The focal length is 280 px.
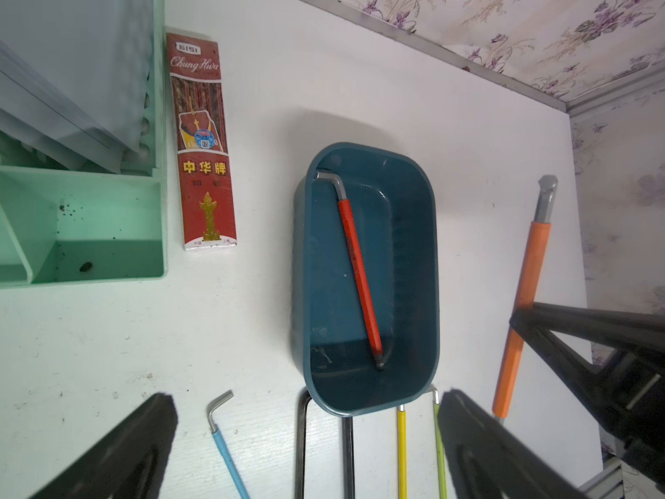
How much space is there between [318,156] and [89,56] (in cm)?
18.0

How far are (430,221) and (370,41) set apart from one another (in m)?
0.259

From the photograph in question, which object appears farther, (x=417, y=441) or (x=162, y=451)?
(x=417, y=441)

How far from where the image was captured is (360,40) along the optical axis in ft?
1.281

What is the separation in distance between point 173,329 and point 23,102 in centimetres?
18.5

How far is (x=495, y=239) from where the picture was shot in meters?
0.504

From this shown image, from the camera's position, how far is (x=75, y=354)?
0.698ft

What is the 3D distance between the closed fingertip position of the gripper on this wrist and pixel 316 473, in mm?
281

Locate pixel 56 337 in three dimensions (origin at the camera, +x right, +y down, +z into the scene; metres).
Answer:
(-0.223, 0.067, 0.207)

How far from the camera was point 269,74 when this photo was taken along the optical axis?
31.7 cm

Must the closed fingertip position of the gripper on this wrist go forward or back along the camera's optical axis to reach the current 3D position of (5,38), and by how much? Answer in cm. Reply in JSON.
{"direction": "forward", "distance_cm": 2.5}

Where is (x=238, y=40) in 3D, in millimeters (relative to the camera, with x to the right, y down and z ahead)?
(-106, -219, 301)

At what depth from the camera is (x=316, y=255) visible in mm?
326

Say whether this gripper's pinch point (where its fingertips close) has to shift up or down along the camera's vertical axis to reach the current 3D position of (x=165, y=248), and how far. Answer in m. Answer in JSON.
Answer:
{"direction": "up", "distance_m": 0.050}

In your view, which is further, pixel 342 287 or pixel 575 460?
pixel 575 460

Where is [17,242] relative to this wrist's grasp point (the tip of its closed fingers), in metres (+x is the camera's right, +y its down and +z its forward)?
(-0.188, -0.053, 0.061)

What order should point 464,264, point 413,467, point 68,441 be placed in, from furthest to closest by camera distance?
point 464,264 > point 413,467 > point 68,441

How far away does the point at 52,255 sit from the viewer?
0.659 ft

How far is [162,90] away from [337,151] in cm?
17.5

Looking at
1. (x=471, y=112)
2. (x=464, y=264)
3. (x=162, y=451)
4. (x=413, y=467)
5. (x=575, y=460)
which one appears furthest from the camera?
(x=575, y=460)

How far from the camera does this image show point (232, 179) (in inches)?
11.29

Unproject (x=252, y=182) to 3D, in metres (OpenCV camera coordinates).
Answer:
(-0.089, -0.069, 0.297)

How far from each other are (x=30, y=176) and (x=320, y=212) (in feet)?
0.806

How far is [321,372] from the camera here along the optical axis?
0.315 meters

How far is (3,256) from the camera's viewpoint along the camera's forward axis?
176mm

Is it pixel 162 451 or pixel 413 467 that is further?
pixel 413 467

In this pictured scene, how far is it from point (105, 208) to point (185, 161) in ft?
0.254
